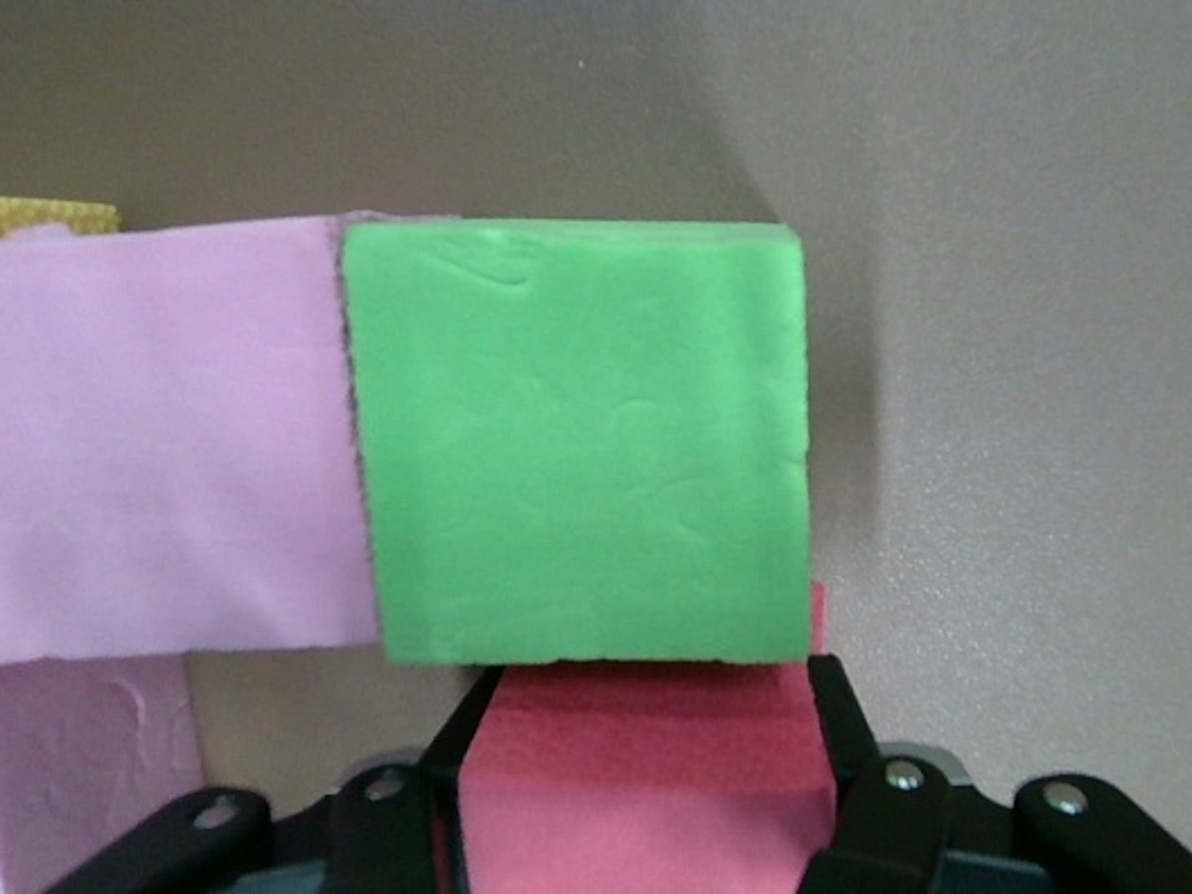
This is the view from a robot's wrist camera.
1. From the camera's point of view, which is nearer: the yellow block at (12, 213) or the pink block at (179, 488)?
The pink block
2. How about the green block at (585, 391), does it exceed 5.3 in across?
No
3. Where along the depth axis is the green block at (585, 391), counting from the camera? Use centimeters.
11.5 cm
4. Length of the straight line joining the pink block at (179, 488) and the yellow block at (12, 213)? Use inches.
2.4 in
